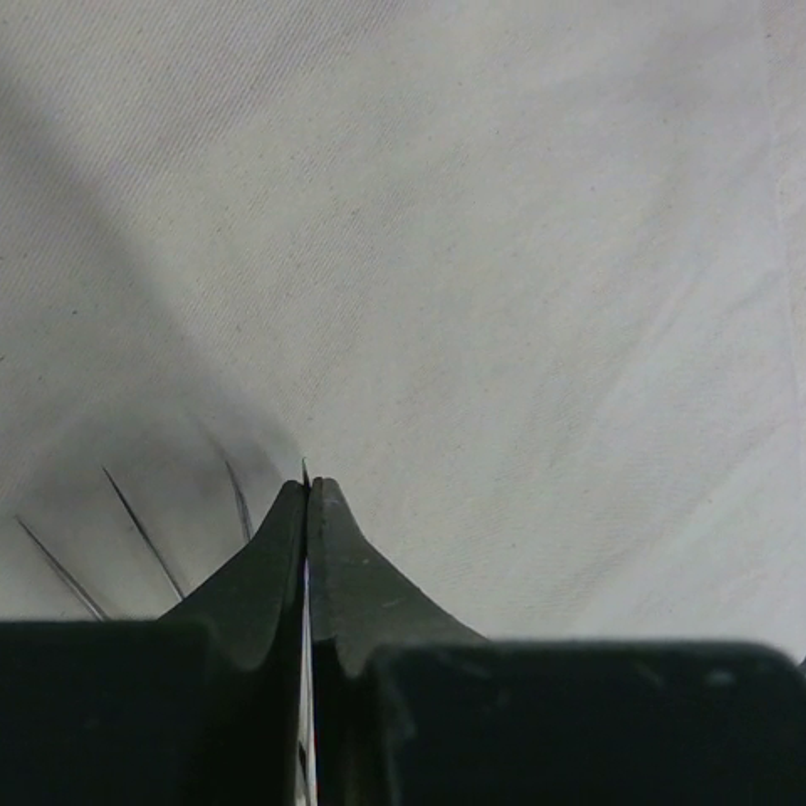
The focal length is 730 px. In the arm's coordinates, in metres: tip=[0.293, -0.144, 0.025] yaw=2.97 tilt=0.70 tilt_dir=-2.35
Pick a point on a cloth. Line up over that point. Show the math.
Cloth: at (536, 259)
Spot straight below the gripper: (291, 481)
Offset right in the picture ≈ 0.061 m
Offset up in the picture ≈ 0.044 m
Picture right, in the arm's axes = (cos(yaw), sin(yaw)) = (cos(2.97), sin(2.97)) = (-0.985, 0.171)
Picture up, in the arm's axes = (-sin(yaw), cos(yaw)) = (-0.171, -0.985)
Move = offset right * picture right + offset up * picture up = 0.061 * (-0.985, 0.171) + 0.044 * (-0.171, -0.985) = (-0.068, -0.033) m
New position = tip + move = (0.293, -0.144) + (-0.068, -0.033) = (0.225, -0.177) m
Length of the move = sqrt((-0.068)^2 + (-0.033)^2) = 0.076 m
Lined up before the move (within 0.02 m)? 0.076 >= 0.02, so no
